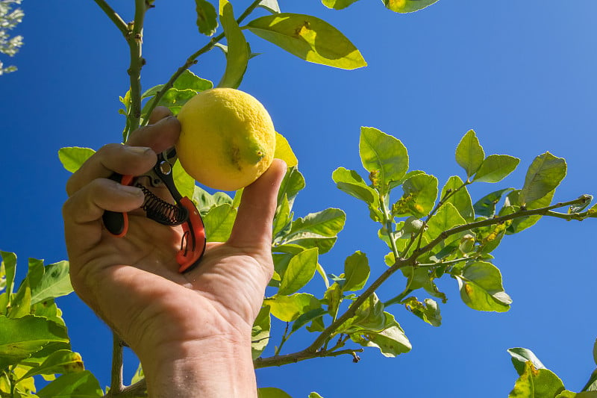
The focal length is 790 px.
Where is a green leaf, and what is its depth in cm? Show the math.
Position in the image: (308, 39)
Endpoints: (253, 20), (366, 63)
Apparent size = sqrt((366 - 253)^2 + (63 - 20)^2) = 121 px
Actual size ≈ 8.0 cm
Distance from the camera = focal length * actual size / apparent size = 790 * 8.0 / 121 = 52.2 cm
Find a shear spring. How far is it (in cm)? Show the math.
Position in the image: (162, 209)
Endpoints: (135, 185), (183, 222)
Apparent size = sqrt((183 - 135)^2 + (222 - 185)^2) = 61 px
Actual size ≈ 4.0 cm
Distance from the camera = focal length * actual size / apparent size = 790 * 4.0 / 61 = 51.8 cm
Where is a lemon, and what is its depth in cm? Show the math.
Position in the image: (225, 138)
Endpoints: (206, 90), (244, 186)
Apparent size = sqrt((244 - 206)^2 + (186 - 90)^2) = 103 px
Actual size ≈ 6.4 cm
Distance from the camera = focal length * actual size / apparent size = 790 * 6.4 / 103 = 49.1 cm
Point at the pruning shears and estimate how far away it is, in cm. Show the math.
Position in the image: (163, 210)
Endpoints: (133, 175), (201, 257)
Apparent size = sqrt((201 - 133)^2 + (257 - 175)^2) = 107 px
Actual size ≈ 7.0 cm
Distance from the camera = focal length * actual size / apparent size = 790 * 7.0 / 107 = 51.7 cm
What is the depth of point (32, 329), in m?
0.51
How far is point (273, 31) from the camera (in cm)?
53.1
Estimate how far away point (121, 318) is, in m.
0.49
